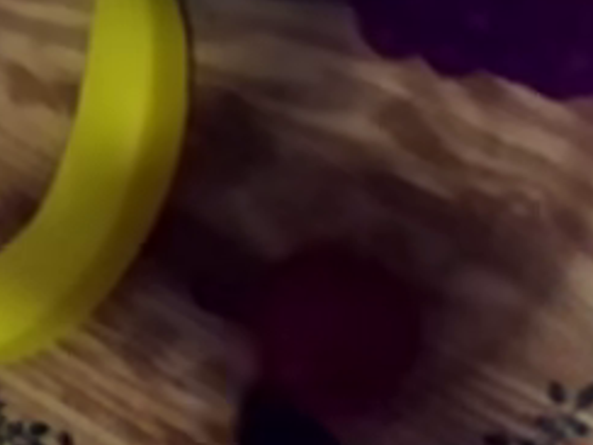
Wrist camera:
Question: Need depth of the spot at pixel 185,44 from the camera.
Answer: 27.9 centimeters

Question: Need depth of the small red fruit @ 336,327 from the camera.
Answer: 25.1 centimeters

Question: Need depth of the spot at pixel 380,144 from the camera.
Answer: 28.0 centimeters

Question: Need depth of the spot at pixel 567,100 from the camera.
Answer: 24.2 centimeters

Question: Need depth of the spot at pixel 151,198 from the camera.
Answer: 26.6 centimeters

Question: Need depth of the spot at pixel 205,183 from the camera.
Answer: 28.9 centimeters

